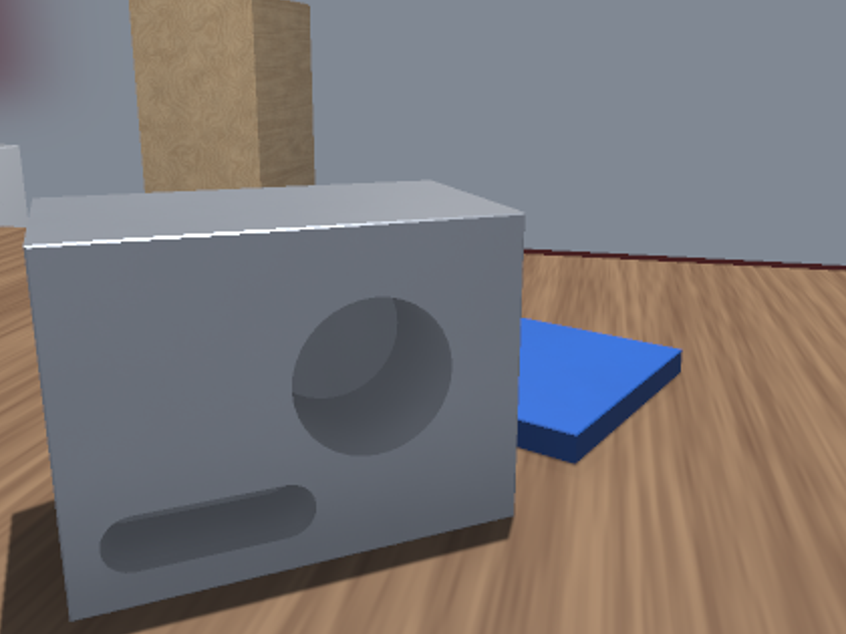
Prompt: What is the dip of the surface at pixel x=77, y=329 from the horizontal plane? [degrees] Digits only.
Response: 90

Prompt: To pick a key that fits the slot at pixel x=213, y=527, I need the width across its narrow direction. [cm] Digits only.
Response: 1.5

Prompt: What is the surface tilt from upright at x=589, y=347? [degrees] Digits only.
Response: 90

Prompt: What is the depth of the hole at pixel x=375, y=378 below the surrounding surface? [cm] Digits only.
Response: 4.1

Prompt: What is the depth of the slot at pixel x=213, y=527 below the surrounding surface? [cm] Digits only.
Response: 2.4

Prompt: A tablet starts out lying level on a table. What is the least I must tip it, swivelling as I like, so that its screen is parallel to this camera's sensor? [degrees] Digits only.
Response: 73

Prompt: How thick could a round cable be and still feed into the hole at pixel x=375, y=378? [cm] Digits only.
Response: 4.2

